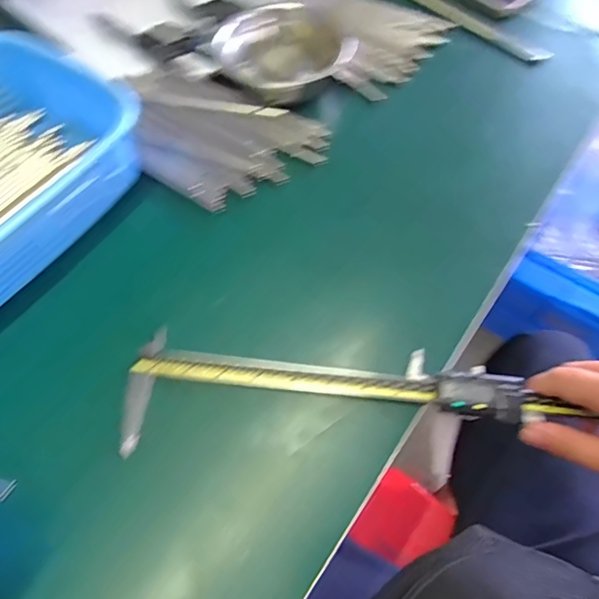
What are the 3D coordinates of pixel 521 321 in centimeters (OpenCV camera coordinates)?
(49.8, 5.0, 104.4)

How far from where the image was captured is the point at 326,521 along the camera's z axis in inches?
11.72

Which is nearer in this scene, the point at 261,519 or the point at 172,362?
the point at 261,519

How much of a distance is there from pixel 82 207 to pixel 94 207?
11 millimetres

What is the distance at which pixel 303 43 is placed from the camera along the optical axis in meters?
0.469

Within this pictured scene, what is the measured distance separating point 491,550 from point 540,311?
28.68 inches

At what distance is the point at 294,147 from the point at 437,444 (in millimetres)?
295

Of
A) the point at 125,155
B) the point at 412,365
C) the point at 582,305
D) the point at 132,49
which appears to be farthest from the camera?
the point at 582,305

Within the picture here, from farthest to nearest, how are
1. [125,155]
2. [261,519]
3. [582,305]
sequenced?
1. [582,305]
2. [125,155]
3. [261,519]

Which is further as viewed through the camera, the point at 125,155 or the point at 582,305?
the point at 582,305

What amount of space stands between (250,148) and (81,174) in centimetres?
15.2

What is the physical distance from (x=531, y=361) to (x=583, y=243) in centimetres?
46.3

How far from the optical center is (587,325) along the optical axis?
933 mm

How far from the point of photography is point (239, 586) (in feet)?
0.899

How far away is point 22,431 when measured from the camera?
0.384 meters

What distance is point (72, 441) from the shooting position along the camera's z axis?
409mm

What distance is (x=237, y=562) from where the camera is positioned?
0.280 m

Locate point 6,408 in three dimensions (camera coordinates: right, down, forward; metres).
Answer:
(-0.244, 0.091, 0.382)

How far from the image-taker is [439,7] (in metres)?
0.539

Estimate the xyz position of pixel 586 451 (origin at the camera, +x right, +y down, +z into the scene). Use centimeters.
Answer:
(17.7, 9.4, 28.3)

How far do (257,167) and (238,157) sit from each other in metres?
0.029

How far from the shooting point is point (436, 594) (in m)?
0.341

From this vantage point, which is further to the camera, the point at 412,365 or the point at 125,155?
the point at 125,155
